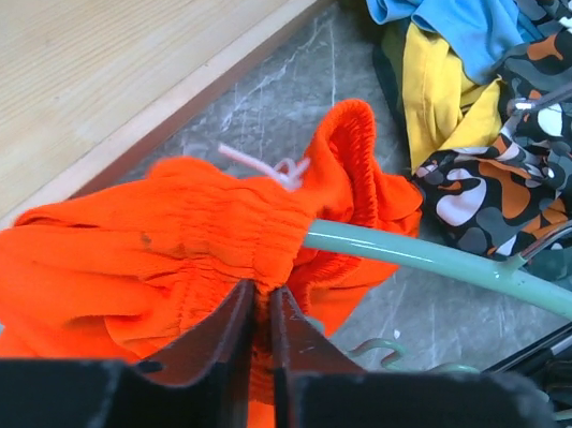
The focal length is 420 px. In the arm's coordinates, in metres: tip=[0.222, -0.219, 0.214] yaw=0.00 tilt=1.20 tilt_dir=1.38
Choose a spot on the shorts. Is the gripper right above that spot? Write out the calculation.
Shorts: pixel (154, 261)
Going straight down, the gripper lands at: (264, 291)
Error right in the picture ≈ -0.036 m
Error up in the picture ≈ 0.011 m
Picture right, in the arm's axes = (cos(yaw), sin(yaw)) = (cos(0.00), sin(0.00)) = (1.000, 0.000)
Picture up, in the arm's axes = (-sin(yaw), cos(yaw)) = (0.000, 1.000)
Move = error right × picture right + error up × picture up = -0.036 × (1.000, 0.000) + 0.011 × (0.000, 1.000) = (-0.036, 0.011) m
Goal = tip + move = (0.222, -0.219) + (-0.036, 0.011) = (0.186, -0.208) m
Length of the move = √((-0.036)² + 0.011²) = 0.038 m
Lined up (within 0.02 m)? 0.038 ≥ 0.02, so no
